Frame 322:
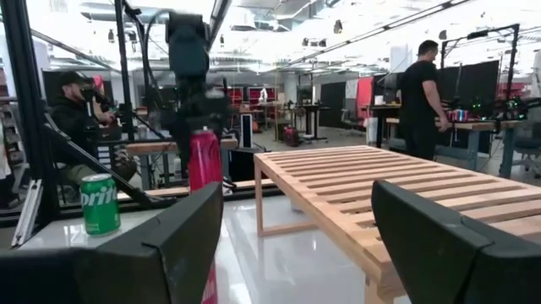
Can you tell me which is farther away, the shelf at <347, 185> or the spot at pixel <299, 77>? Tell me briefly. The spot at pixel <299, 77>, by depth.
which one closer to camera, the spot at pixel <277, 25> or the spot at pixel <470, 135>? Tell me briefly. The spot at pixel <470, 135> is nearer the lens.
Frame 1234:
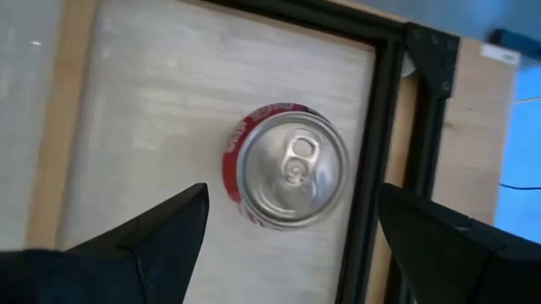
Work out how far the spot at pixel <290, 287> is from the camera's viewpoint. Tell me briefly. Estimated at 0.25 meters.
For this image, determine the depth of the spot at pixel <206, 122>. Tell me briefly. Its depth is about 0.23 meters.
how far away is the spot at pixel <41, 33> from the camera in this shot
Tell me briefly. Maybe 0.20 meters.
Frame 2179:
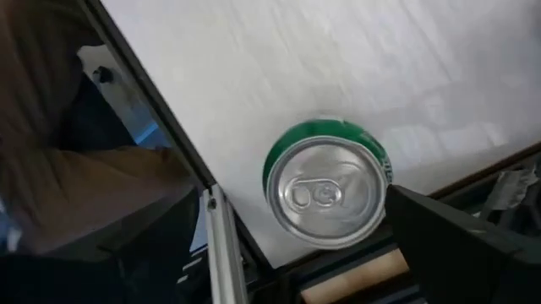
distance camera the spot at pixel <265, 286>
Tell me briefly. The camera is 0.27 meters from the spot at pixel <265, 286>.
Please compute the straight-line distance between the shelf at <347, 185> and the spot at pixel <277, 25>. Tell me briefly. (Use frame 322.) I get 5.19 meters.
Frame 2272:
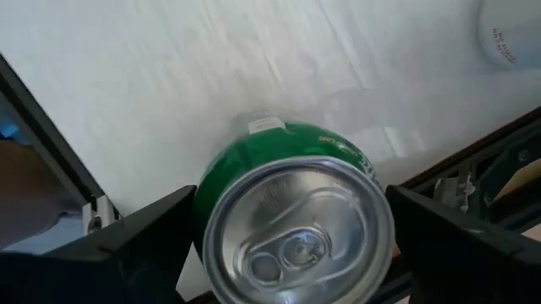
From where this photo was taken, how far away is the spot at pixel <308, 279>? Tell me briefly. Approximately 0.08 meters.
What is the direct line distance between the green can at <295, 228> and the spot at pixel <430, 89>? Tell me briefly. Just about 0.17 meters.
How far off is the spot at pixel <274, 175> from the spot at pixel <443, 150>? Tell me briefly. Approximately 0.18 meters.
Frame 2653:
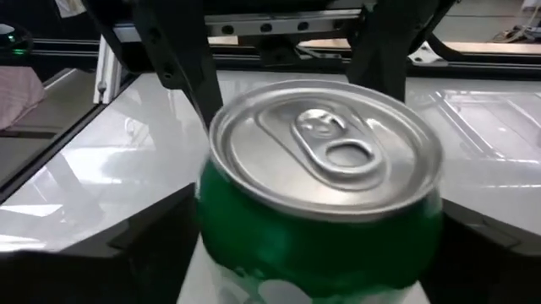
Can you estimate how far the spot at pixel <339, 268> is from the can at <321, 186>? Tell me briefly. I'd say 0.02 meters.
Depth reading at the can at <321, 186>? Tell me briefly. 0.07 meters, roughly.
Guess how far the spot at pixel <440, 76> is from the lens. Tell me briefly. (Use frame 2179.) 0.21 meters, roughly.
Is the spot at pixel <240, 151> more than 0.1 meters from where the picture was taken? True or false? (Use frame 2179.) True
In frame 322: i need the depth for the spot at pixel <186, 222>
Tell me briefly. Depth: 0.07 meters.
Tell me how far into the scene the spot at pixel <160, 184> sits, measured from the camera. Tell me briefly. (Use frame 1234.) Depth: 0.22 meters.
